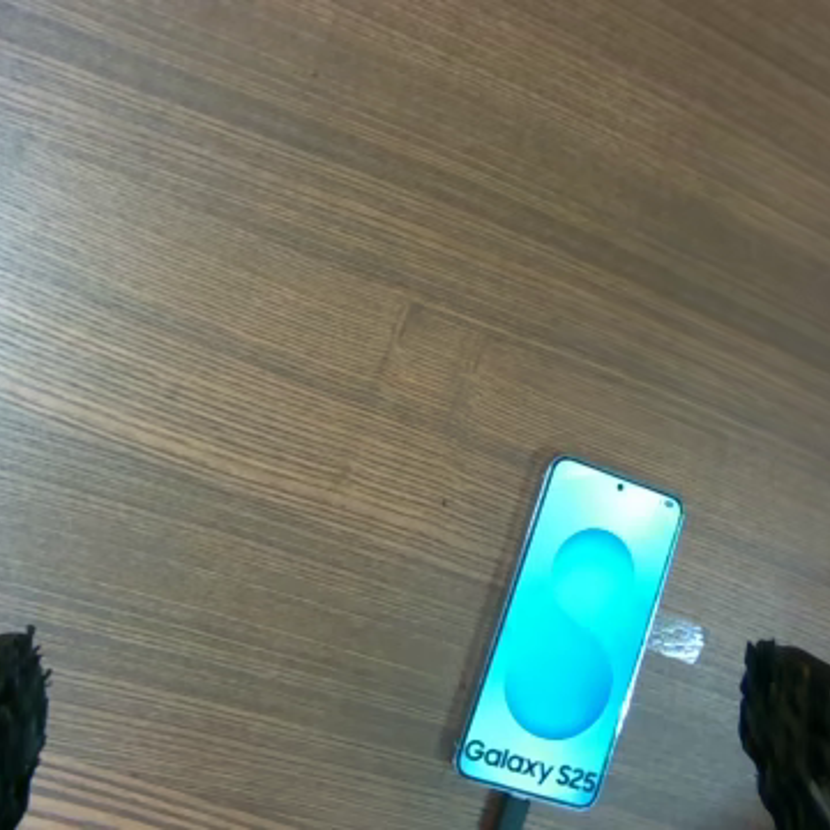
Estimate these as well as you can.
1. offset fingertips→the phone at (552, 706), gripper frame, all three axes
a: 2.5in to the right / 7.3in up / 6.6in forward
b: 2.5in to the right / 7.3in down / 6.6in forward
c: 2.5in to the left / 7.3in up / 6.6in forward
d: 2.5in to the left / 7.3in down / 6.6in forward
b
